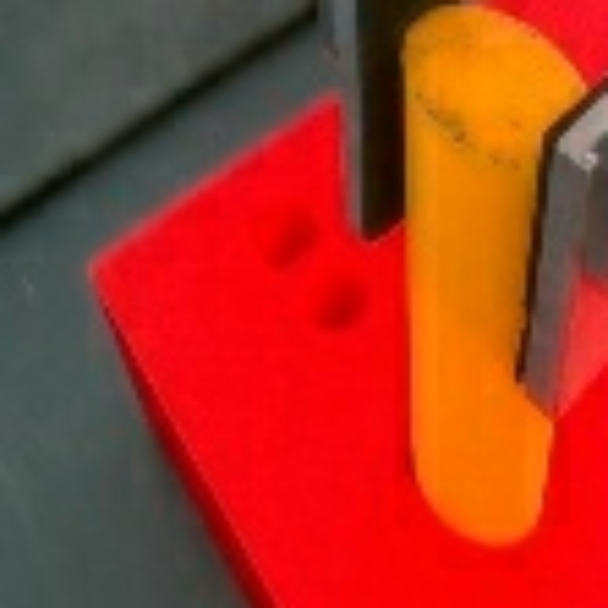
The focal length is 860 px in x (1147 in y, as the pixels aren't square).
Point (462, 364) and point (336, 249): which of them is farther from the lens?
A. point (336, 249) B. point (462, 364)

A

How much farther into the scene does point (594, 446) lie than point (419, 238)?
A. 4.2 centimeters B. 8.1 centimeters

A

Which one is closer up, point (561, 495) or point (13, 462)?
A. point (13, 462) B. point (561, 495)

B

How far apart, point to point, are point (46, 397) and point (462, 364)?
A. 18.5 centimeters B. 39.6 centimeters C. 84.7 centimeters

A

What's the camera depth reading for point (46, 397)?
A. 54.8 centimeters B. 29.5 centimeters C. 101.7 centimeters

B

How far apart are point (561, 495) and point (419, 238) in real space, point to point?
A. 3.1 centimeters B. 6.5 centimeters C. 1.5 centimeters

B

How far is point (336, 249) located from point (13, 462)?
A. 12.1 centimeters B. 22.7 centimeters

A

